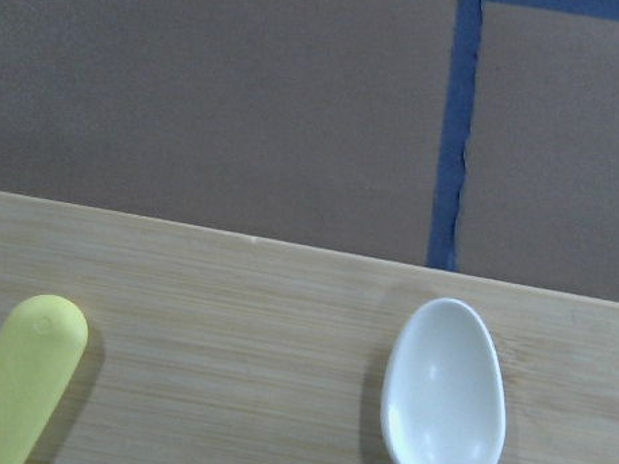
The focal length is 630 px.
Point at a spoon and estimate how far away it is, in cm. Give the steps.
Location: (443, 399)
Opposite edges: (391, 453), (500, 453)
Size in the image = 500 - 391 = 109 px
Physical size ≈ 3.0 cm
Distance = focal length × physical size / size in the image = 630 × 3.0 / 109 = 17.3 cm
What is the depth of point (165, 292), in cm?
18.4
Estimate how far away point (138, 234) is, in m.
0.187
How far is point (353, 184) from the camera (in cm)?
20.6
